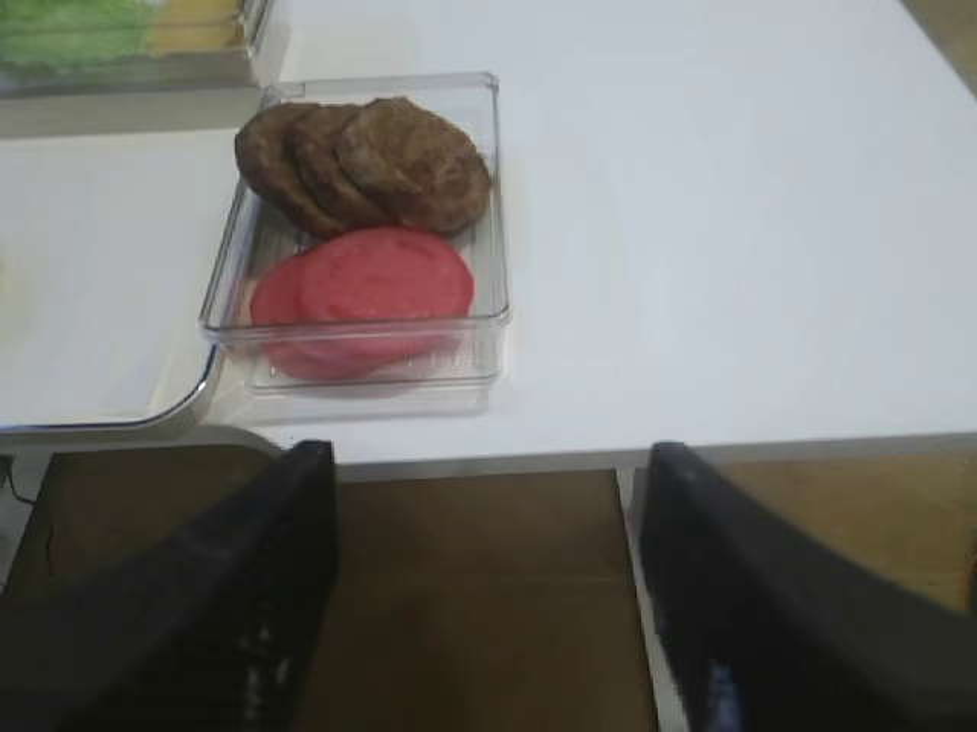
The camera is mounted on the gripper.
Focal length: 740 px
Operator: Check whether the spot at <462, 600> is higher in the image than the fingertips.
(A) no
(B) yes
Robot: (A)
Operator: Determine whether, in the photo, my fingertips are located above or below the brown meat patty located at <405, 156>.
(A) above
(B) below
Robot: (B)
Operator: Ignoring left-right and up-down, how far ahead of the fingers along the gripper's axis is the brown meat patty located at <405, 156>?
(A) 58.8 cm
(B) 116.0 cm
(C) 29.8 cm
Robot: (C)
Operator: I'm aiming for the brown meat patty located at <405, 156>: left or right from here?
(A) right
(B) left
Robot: (B)
